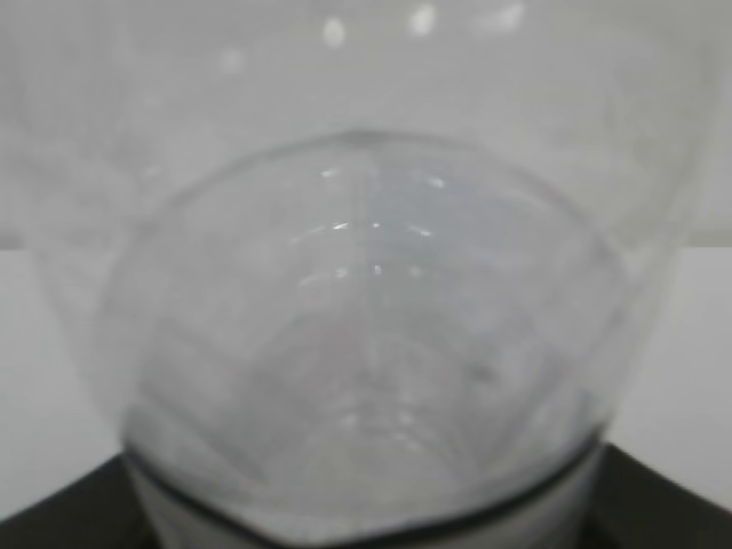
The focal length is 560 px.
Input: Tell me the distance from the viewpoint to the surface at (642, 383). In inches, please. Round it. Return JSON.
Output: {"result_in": 9}
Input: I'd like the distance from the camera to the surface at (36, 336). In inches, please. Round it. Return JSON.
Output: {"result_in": 12}
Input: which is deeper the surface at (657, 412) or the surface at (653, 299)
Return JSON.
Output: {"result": "surface at (653, 299)"}
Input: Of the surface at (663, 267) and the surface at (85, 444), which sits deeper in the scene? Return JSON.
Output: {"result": "surface at (663, 267)"}
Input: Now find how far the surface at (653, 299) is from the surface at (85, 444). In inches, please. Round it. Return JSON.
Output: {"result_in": 10}
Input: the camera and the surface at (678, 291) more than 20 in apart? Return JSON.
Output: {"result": false}
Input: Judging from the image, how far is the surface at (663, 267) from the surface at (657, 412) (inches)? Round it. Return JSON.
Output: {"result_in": 4}
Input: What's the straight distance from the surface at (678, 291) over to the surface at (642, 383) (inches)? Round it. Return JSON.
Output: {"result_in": 3}
